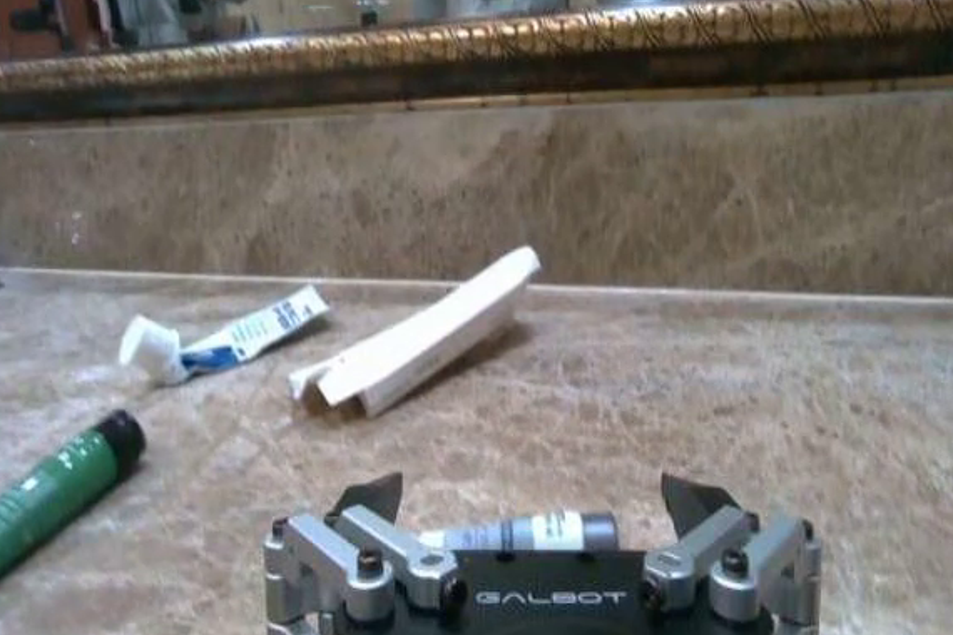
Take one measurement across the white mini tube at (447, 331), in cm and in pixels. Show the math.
True span ≈ 14.8 cm
Opposite edges: (325, 399), (522, 290)
Span in the image = √((522 - 325)² + (399 - 290)²) = 225 px
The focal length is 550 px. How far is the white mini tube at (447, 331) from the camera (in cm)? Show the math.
Depth = focal length × true span / span in the image = 550 × 14.8 / 225 = 36.2 cm
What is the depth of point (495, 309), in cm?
38.6
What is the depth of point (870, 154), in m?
0.419
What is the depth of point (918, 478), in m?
0.263
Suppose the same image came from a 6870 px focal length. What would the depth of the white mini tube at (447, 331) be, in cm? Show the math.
Depth = focal length × true span / span in the image = 6870 × 14.8 / 225 = 451.9 cm
